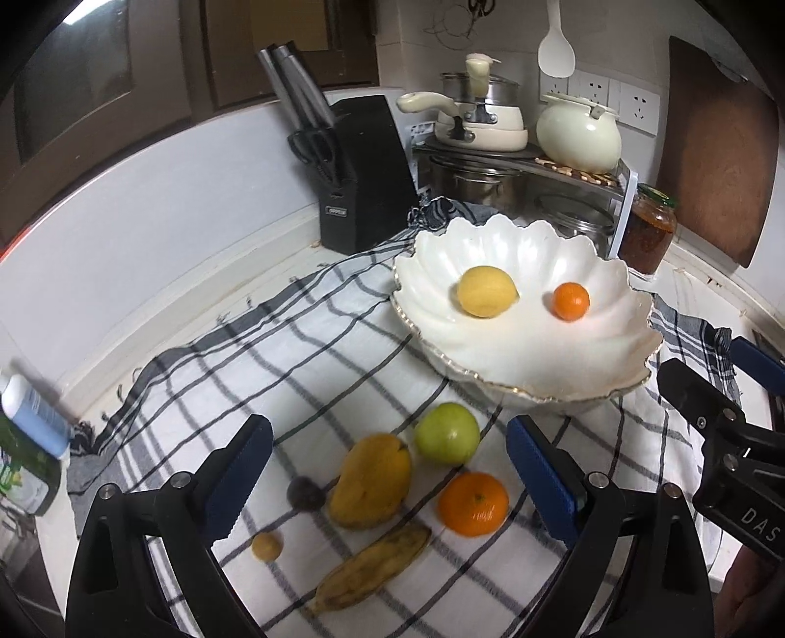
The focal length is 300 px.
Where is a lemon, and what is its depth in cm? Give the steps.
Position in the image: (486, 289)
Edge pixels: (470, 268), (500, 313)
Apparent size = sqrt((500 - 470)^2 + (313 - 268)^2) = 54 px
Physical size ≈ 5.7 cm
Depth = focal length * physical size / apparent size = 300 * 5.7 / 54 = 31.7 cm
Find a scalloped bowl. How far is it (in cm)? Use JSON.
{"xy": [530, 359], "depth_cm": 27.4}
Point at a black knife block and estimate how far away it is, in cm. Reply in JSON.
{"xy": [366, 211], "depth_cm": 40.0}
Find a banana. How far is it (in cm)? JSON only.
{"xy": [363, 574], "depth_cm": 14.2}
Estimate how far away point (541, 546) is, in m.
0.158
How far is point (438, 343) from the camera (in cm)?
28.0
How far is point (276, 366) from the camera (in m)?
0.299
